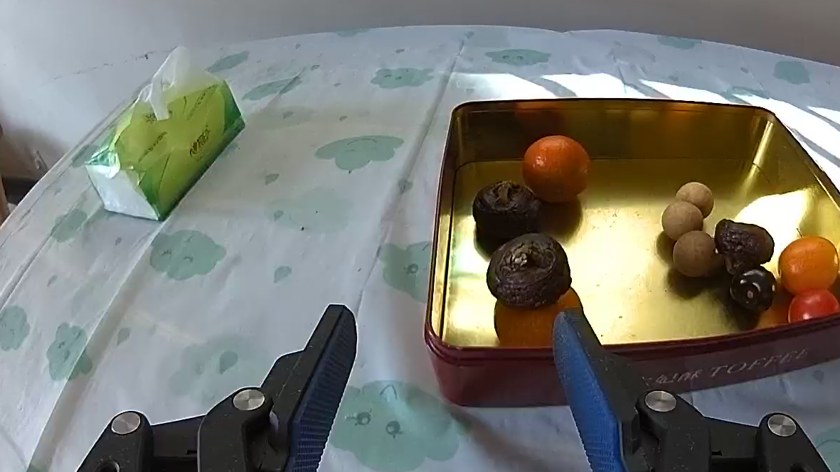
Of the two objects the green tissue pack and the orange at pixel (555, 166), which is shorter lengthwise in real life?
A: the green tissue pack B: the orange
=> B
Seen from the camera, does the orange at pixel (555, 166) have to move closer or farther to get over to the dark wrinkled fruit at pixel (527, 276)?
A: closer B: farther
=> A
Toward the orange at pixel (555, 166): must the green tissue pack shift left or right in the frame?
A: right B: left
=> A
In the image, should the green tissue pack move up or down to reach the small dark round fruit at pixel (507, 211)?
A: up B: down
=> B
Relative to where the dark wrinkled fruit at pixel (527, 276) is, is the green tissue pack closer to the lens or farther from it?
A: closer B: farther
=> B
